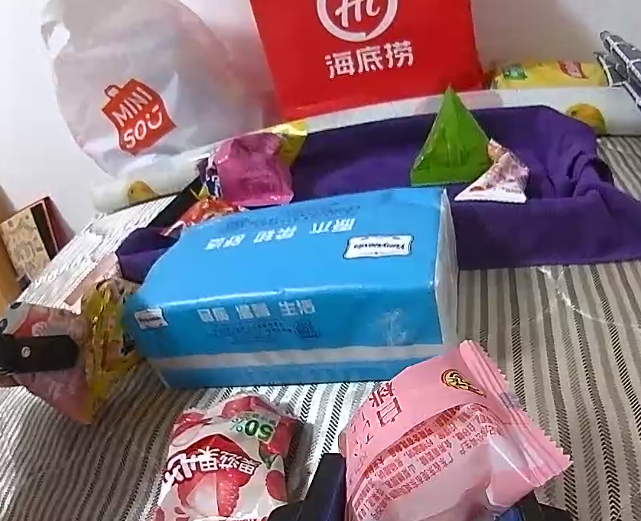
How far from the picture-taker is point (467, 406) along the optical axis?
0.302 feet

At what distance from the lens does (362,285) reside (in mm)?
177

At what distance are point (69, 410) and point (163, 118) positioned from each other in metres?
0.391

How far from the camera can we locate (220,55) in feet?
1.752

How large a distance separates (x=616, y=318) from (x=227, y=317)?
18.2 cm

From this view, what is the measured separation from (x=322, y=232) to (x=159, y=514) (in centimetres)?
13.9

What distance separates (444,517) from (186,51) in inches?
21.24

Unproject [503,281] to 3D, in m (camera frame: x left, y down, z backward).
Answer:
(-0.099, 0.010, -0.242)

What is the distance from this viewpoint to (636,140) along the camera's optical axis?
369 millimetres

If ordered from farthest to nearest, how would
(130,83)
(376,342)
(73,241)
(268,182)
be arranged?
(73,241) → (130,83) → (268,182) → (376,342)

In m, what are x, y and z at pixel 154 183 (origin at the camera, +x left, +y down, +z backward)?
(0.201, -0.096, -0.540)

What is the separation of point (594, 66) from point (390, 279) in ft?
1.548

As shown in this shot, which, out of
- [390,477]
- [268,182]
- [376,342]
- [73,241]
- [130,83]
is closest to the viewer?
[390,477]

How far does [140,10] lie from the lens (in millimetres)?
462

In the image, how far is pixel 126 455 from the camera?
8.39 inches

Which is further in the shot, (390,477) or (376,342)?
(376,342)

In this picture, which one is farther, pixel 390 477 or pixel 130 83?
pixel 130 83

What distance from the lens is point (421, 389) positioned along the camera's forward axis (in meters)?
0.102

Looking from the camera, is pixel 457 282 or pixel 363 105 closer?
pixel 457 282

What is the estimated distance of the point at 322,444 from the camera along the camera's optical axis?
18.4 cm

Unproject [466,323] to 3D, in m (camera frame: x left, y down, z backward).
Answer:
(-0.072, 0.031, -0.223)

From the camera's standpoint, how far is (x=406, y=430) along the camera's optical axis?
9.5cm
